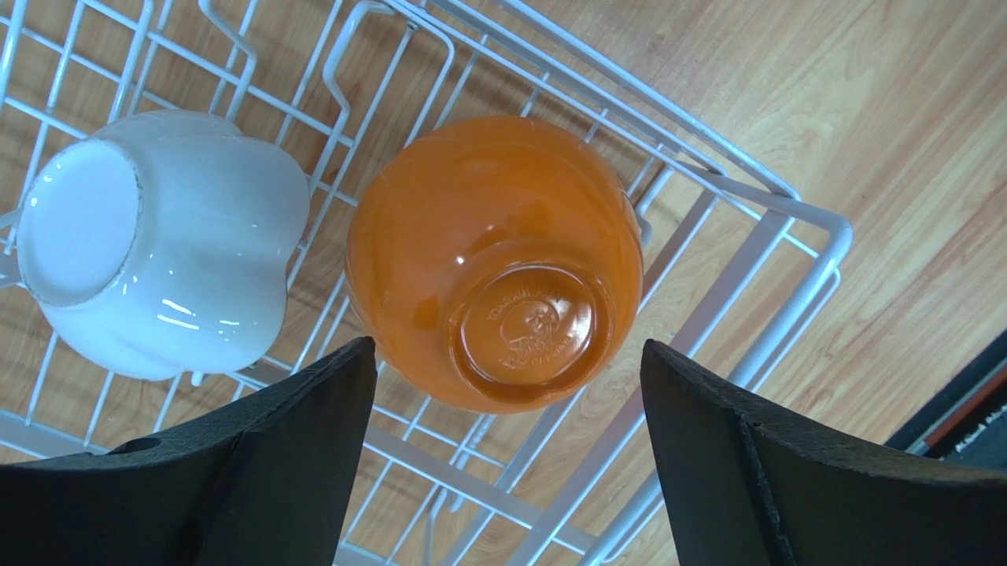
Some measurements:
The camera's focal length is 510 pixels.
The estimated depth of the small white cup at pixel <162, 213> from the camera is 0.14 metres.
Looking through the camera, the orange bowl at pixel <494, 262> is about 0.15 metres away.
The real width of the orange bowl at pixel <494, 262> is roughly 0.10 metres.
